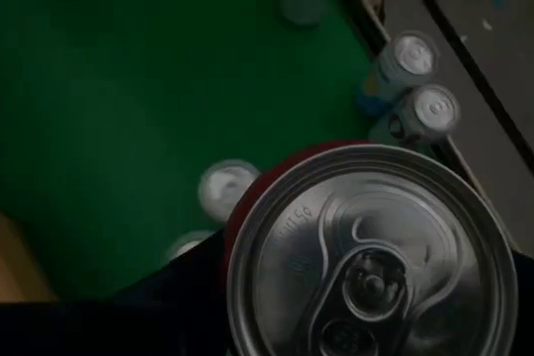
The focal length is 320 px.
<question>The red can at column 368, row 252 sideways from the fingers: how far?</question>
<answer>Right by 0.4 cm.</answer>
